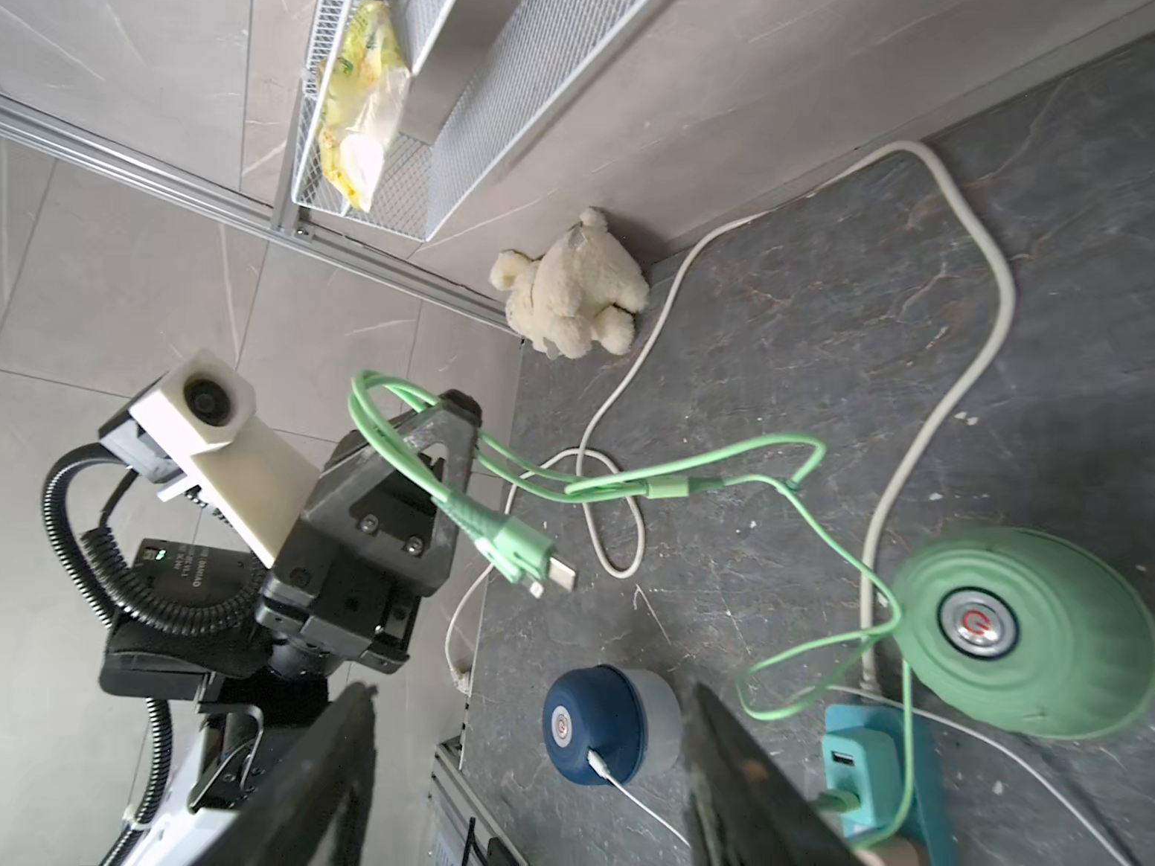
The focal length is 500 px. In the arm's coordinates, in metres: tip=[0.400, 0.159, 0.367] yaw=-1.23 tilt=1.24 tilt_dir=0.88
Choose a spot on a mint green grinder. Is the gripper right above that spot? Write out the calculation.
Mint green grinder: at (1028, 641)
Where the gripper would land: (994, 709)
Gap right in the picture ≈ 0.020 m
Gap up in the picture ≈ 0.023 m
Picture right, in the arm's axes = (cos(yaw), sin(yaw)) = (cos(-1.23), sin(-1.23)) = (0.334, -0.942)
Picture up, in the arm's axes = (-sin(yaw), cos(yaw)) = (0.942, 0.334)
Move = gap right × picture right + gap up × picture up = 0.020 × (0.334, -0.942) + 0.023 × (0.942, 0.334) = (0.028, -0.011) m
Goal = tip + move = (0.400, 0.159) + (0.028, -0.011) = (0.428, 0.148) m
Distance to move = √(0.028² + (-0.011)²) = 0.030 m
Lined up (within 0.02 m)? 0.030 ≥ 0.02, so no
